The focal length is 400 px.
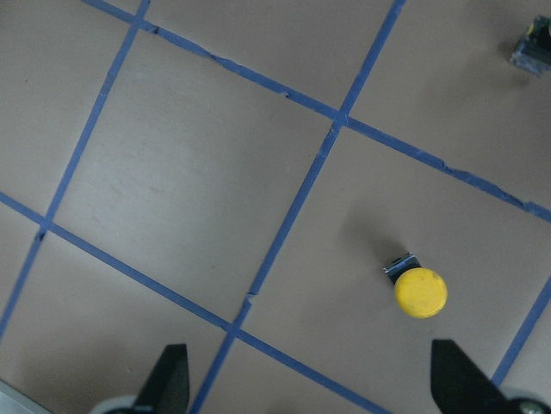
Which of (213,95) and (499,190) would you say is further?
(213,95)

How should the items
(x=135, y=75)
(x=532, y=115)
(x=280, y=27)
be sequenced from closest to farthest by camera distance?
(x=532, y=115) → (x=280, y=27) → (x=135, y=75)

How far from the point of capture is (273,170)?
0.401 metres

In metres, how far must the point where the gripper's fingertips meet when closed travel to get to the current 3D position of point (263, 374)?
0.275

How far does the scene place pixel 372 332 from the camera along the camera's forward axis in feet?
1.279

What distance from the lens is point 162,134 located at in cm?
42.1

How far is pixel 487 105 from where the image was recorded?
0.365 metres

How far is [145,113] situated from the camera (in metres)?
0.423

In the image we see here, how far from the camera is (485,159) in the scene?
0.367 meters

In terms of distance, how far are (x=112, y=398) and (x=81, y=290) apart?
12.5cm

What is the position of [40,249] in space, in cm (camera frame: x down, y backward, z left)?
(4.8, -45.0, 26.7)

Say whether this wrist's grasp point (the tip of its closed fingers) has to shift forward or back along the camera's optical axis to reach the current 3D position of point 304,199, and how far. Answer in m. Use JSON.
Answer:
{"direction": "forward", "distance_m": 0.237}

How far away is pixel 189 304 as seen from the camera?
0.421 metres

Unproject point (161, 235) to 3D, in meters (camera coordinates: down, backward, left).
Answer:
(0.030, -0.424, 0.123)

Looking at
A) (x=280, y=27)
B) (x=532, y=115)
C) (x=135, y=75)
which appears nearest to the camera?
(x=532, y=115)

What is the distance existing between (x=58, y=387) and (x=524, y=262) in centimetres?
50.5

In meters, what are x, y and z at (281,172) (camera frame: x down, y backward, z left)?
(-0.035, -0.400, -0.005)

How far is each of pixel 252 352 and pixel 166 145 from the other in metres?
0.232

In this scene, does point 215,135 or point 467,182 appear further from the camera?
point 215,135

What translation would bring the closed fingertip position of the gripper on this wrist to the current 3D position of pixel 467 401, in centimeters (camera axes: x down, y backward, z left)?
(0.0, 4.2, -4.4)

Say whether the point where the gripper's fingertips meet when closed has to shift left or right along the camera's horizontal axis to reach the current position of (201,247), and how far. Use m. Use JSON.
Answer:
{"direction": "left", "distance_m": 0.090}

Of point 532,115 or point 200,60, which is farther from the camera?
point 200,60

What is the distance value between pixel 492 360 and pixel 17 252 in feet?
1.680

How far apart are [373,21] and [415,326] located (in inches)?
11.56

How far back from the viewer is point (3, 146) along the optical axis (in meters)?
0.454

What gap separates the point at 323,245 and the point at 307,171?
0.075 metres

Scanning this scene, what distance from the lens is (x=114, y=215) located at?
433 mm
